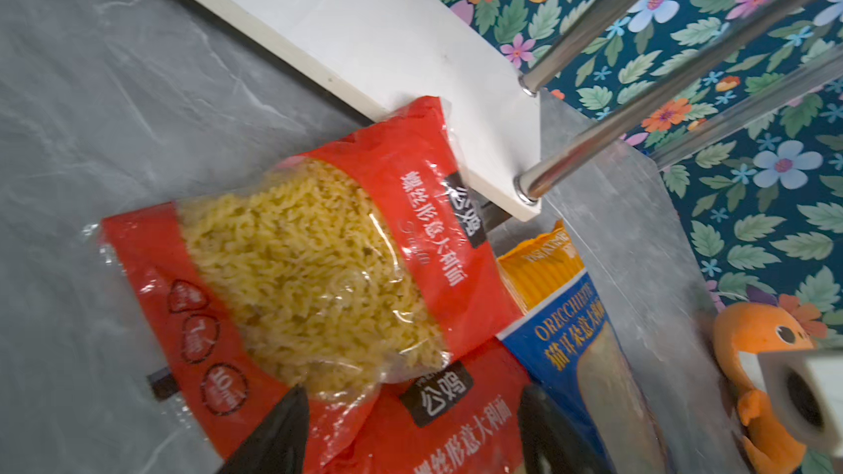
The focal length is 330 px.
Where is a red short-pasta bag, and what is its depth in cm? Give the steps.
Location: (323, 279)
Opposite edges: (168, 360), (485, 239)
Size in the image = √((485 − 168)² + (360 − 239)²) = 339 px
Actual size ≈ 18.6 cm
Distance from the camera = focal length × actual size / size in the image = 330 × 18.6 / 339 = 18.1 cm
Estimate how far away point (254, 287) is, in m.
0.17
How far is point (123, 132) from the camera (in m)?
0.21
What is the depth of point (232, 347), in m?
0.16
